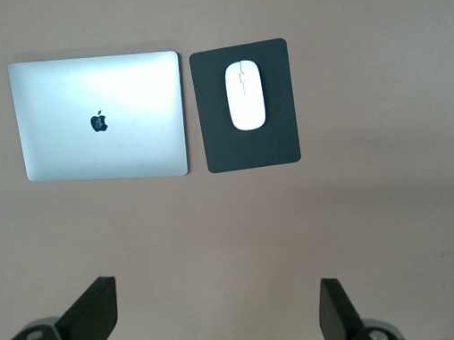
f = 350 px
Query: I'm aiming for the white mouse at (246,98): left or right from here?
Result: right
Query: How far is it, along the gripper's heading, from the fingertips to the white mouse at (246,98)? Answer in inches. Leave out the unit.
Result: 16.7
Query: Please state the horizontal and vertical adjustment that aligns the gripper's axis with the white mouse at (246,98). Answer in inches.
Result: 0.8 to the right / 5.4 up
